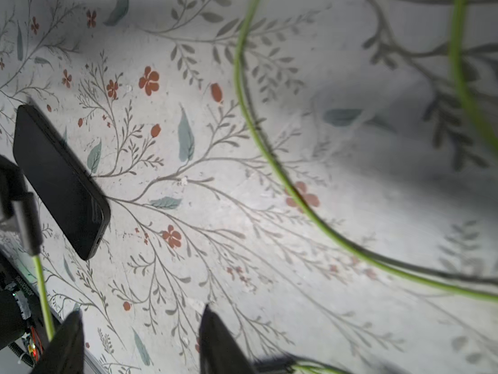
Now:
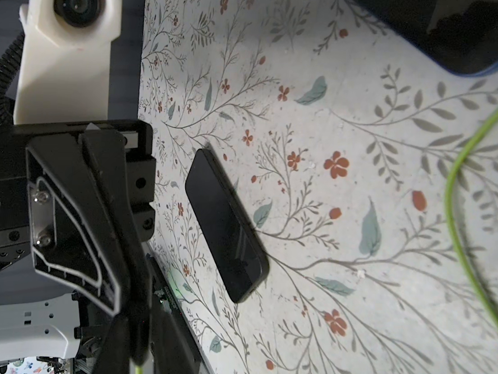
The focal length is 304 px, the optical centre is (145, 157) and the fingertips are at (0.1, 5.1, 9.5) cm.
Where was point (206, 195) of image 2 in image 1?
[37, 157]
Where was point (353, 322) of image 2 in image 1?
[185, 229]
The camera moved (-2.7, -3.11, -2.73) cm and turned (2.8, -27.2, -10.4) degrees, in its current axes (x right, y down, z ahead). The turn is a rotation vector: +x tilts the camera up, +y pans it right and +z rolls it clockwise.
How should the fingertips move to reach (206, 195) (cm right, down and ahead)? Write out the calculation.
In image 1: (37, 157)
Lens distortion: small, but non-square pixels can throw off triangulation
Depth by eye ≈ 33.9 cm
Right of the camera ≈ 6.8 cm
Down from the camera ≈ 3.9 cm
From the fingertips = (right, down, depth) − fingertips = (6.8, 3.9, 33.9) − (0.1, 5.1, 9.5) = (6.7, -1.2, 24.4) cm
Between the fingers? no
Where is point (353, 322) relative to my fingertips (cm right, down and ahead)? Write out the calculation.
In image 1: (185, 229)
Lens distortion: small, but non-square pixels can throw off triangulation
Depth by eye ≈ 18.5 cm
Right of the camera ≈ 12.7 cm
Down from the camera ≈ 9.4 cm
From the fingertips = (right, down, depth) − fingertips = (12.7, 9.4, 18.5) − (0.1, 5.1, 9.5) = (12.6, 4.3, 9.0) cm
Between the fingers? no
